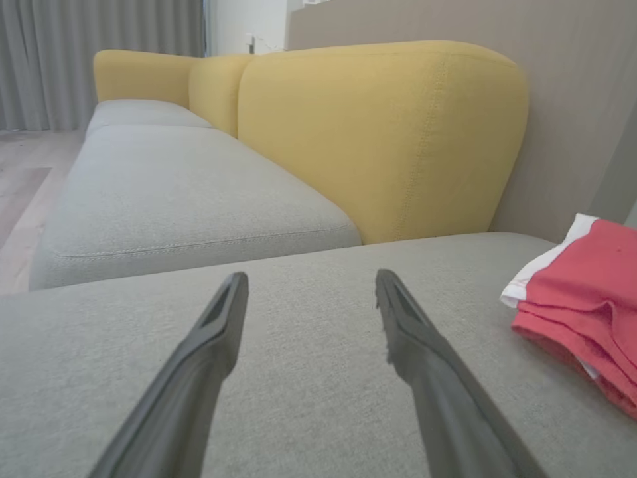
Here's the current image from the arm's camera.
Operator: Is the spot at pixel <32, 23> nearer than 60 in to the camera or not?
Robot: no
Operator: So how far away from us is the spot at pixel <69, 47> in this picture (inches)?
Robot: 106.3
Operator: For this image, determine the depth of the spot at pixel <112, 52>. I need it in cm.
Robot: 227.0
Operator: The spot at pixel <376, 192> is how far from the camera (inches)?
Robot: 26.6
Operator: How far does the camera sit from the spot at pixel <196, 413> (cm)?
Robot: 6.5
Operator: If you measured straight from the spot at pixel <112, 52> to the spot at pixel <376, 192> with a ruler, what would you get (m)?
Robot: 2.569
